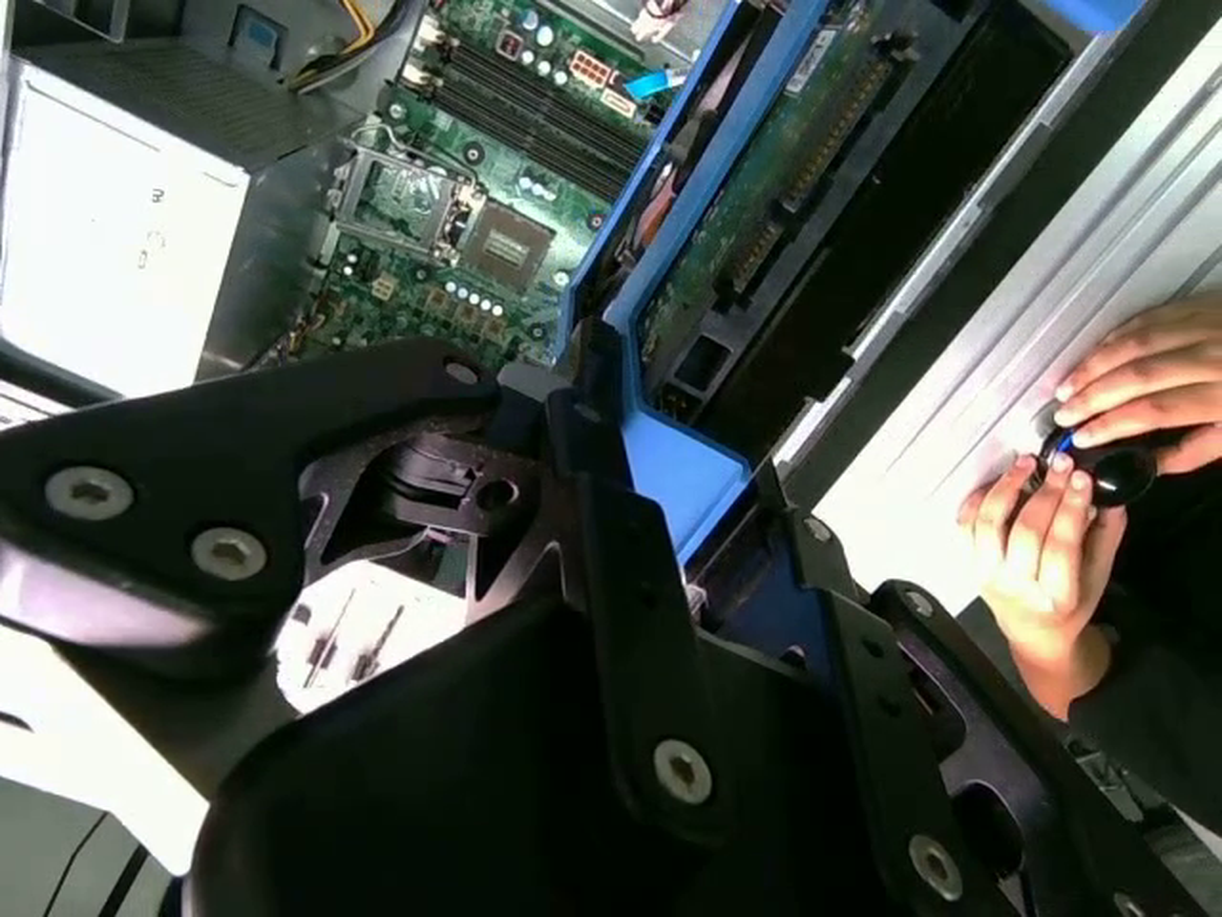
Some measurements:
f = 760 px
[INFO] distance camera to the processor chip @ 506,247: 17in
